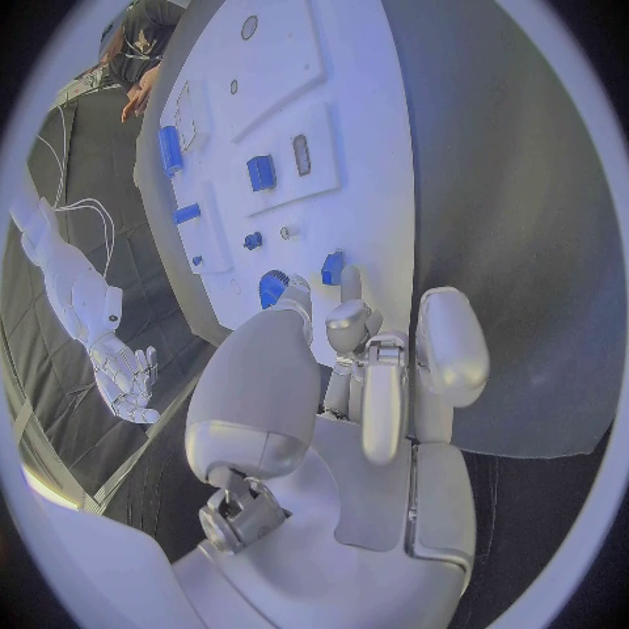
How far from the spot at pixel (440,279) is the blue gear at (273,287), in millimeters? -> approximately 167 millimeters
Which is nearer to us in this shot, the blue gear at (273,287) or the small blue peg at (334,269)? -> the small blue peg
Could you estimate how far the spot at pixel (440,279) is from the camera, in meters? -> approximately 0.116 meters
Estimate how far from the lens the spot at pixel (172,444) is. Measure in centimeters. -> approximately 70.2 centimeters
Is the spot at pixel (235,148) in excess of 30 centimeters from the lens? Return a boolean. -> false
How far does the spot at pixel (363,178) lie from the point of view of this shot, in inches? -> approximately 4.3 inches
